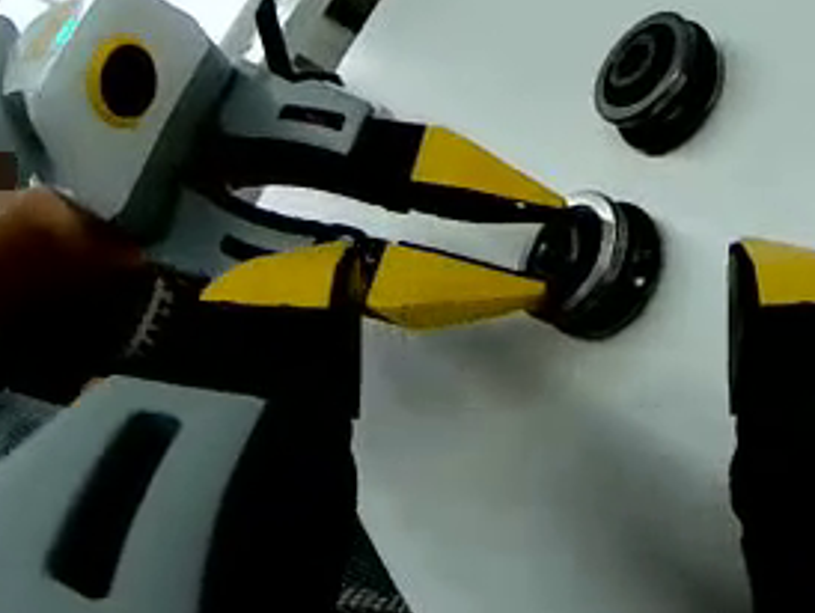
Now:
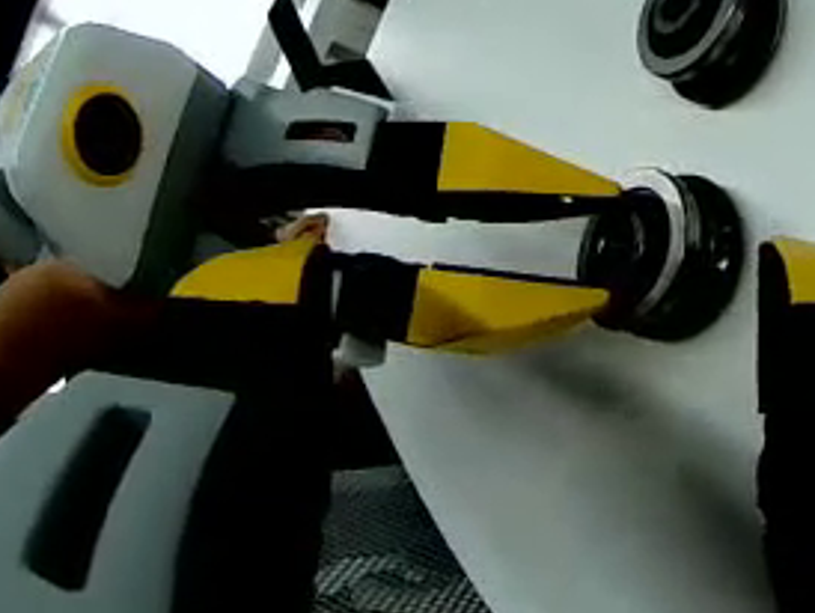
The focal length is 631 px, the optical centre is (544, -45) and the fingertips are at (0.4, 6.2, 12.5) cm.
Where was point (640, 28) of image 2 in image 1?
[599, 79]
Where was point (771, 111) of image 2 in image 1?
[698, 163]
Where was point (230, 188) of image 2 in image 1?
[218, 152]
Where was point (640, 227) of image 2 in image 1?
[577, 239]
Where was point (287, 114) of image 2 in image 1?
[282, 97]
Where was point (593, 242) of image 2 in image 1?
[536, 244]
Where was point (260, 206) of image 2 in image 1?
[243, 173]
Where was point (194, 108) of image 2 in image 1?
[202, 75]
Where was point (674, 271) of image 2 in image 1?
[598, 279]
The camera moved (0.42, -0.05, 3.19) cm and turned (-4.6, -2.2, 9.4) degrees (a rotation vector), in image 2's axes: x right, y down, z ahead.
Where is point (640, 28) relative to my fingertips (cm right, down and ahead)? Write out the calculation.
Same point in image 1: (599, 79)
Lens distortion: too large to triangulate
Depth by eye ≈ 17.9 cm
Right of the camera = (x - centre x) · depth / focal length = (640 - 544) · 17.9 / 631 = 2.7 cm
Down from the camera = (y - centre y) · depth / focal length = (28 - (-45)) · 17.9 / 631 = 2.1 cm
From the fingertips = (right, down, depth) - fingertips = (2.7, 2.1, 17.9) - (0.4, 6.2, 12.5) = (2.3, -4.1, 5.4) cm
Would closing now pinch that exact spot? no
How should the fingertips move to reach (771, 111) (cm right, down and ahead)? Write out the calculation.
Same point in image 1: (698, 163)
Lens distortion: large, but it mostly cancels out here
Corrected for the turn = (698, 163) rotated by (4.6, 2.2, -9.4) degrees = (748, 81)
Disparity in y = 81 - 111 = -30 px
Pixels from centre = 81 - (-45) = 126 px
Depth = (focal length · move down - pixels from centre · move ahead) / disparity = (631 · (-0.05) - 126 · 3.19) / (-30) = (-31.55 - 401.94) / (-30) = -433.49 / (-30) = 14.4 cm
Right of the camera ≈ 5.6 cm
Down from the camera ≈ 3.9 cm
From the fingertips = (right, down, depth) - fingertips = (5.6, 3.9, 14.4) - (0.4, 6.2, 12.5) = (5.2, -2.3, 1.9) cm
Would closing now pinch that exact spot? no
